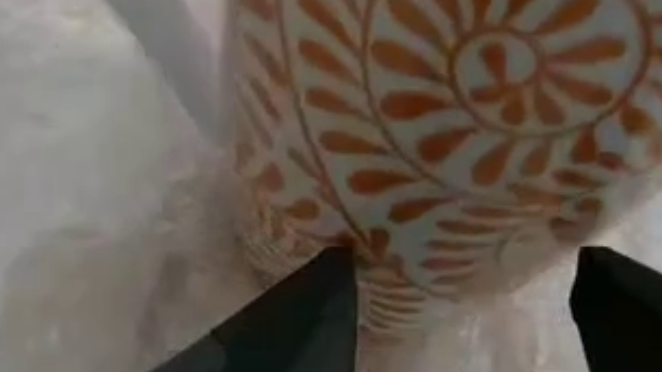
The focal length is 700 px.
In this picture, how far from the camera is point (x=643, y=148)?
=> Depth: 7.5 cm.
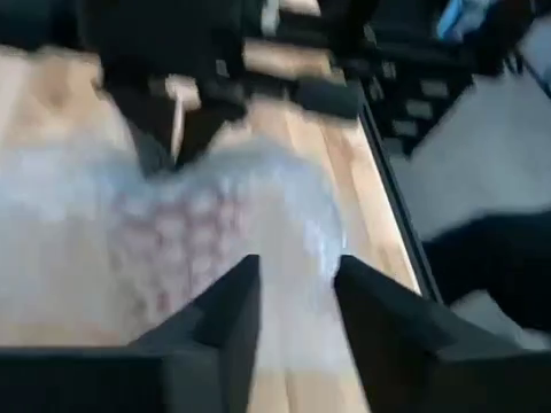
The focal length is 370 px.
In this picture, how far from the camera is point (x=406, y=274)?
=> Depth: 35.3 cm.
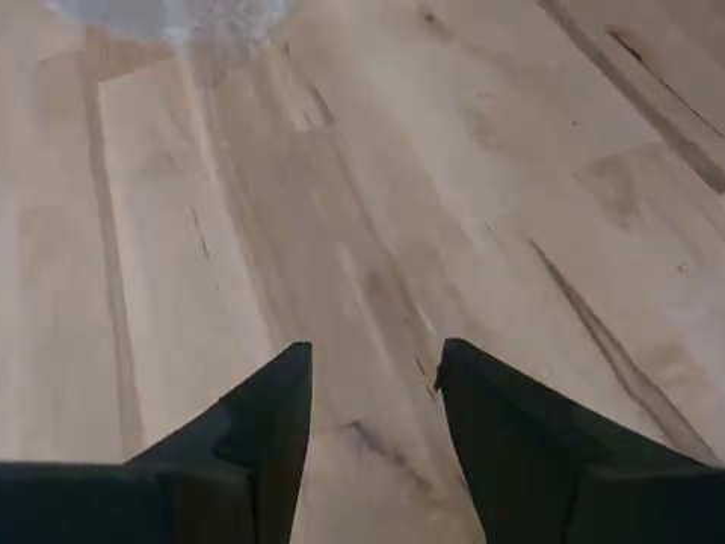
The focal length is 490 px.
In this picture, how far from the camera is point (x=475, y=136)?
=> Depth: 20.8 cm.
